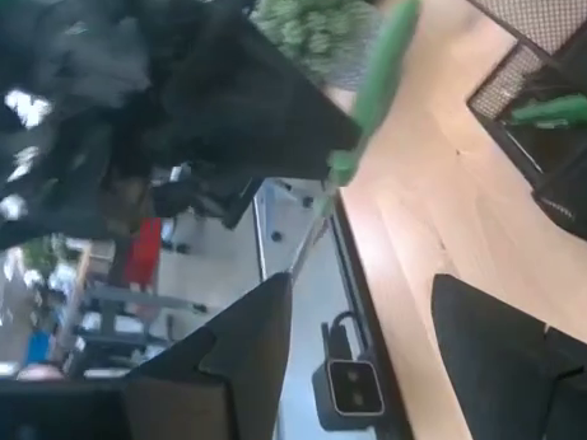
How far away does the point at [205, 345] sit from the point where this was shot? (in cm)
around 6.6 cm
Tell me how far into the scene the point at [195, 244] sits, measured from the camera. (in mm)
around 4299 mm
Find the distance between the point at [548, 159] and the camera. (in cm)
around 23.6 cm
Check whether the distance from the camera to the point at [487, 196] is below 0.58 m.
yes
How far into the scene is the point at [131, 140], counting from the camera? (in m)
around 0.195 m
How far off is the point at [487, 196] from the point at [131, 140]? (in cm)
around 23.1 cm
